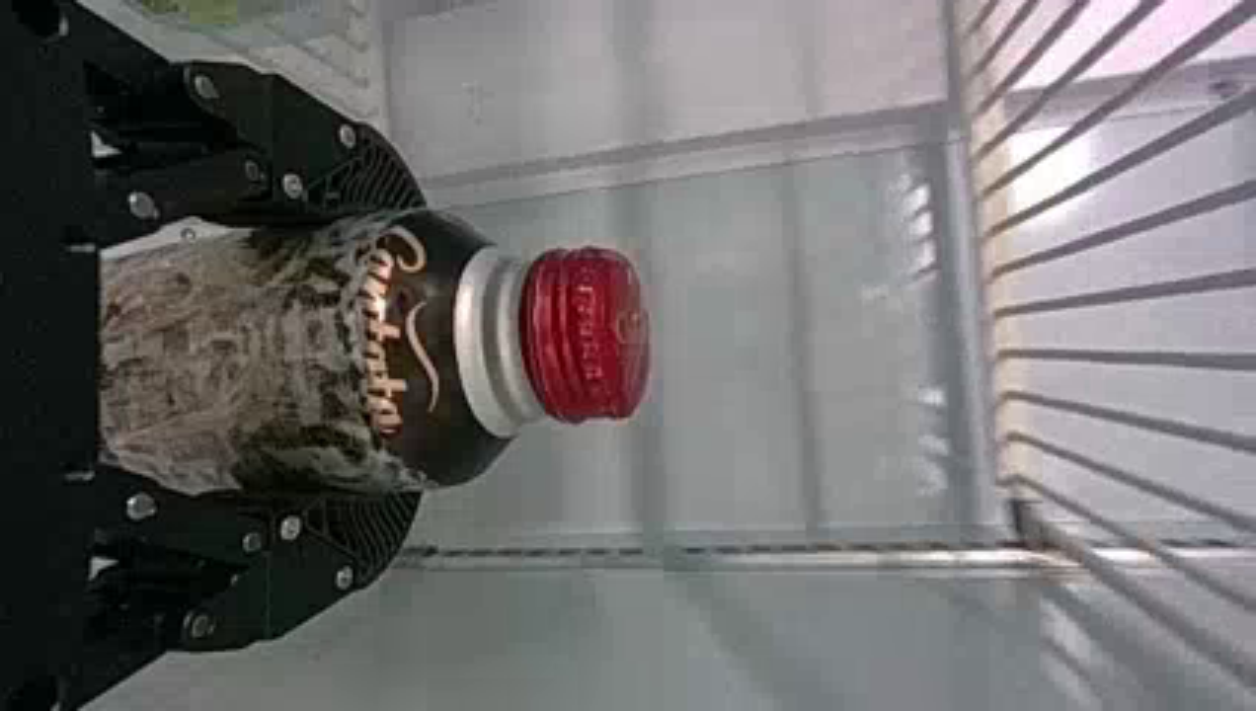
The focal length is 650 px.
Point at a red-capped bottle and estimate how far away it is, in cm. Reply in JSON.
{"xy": [342, 356], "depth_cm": 12.0}
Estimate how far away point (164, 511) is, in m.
0.096
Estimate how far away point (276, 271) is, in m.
0.130
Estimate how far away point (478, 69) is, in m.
0.319
